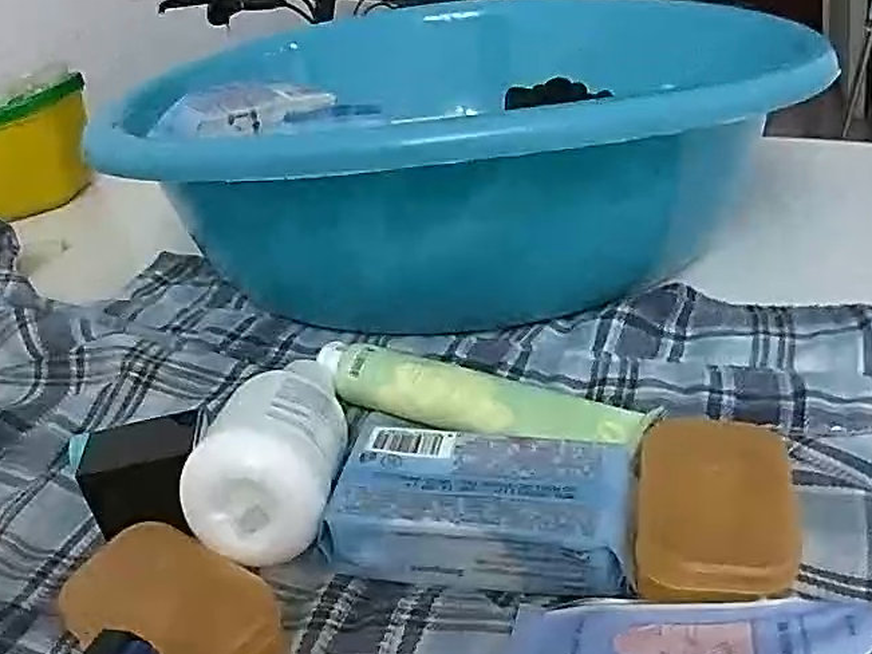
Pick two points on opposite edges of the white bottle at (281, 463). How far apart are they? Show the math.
Actual size ≈ 3.6 cm
Endpoints: (200, 437), (333, 481)
Size in the image = √((333 − 200)² + (481 − 437)²) = 140 px
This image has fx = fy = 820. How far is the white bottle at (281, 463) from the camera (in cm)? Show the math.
Depth = focal length × actual size ÷ size in the image = 820 × 3.6 ÷ 140 = 21.1 cm
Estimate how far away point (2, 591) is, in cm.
22.1
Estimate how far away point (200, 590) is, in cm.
19.2
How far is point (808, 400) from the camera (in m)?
0.260
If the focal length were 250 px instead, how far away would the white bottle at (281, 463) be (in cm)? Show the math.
Depth = focal length × actual size ÷ size in the image = 250 × 3.6 ÷ 140 = 6.4 cm
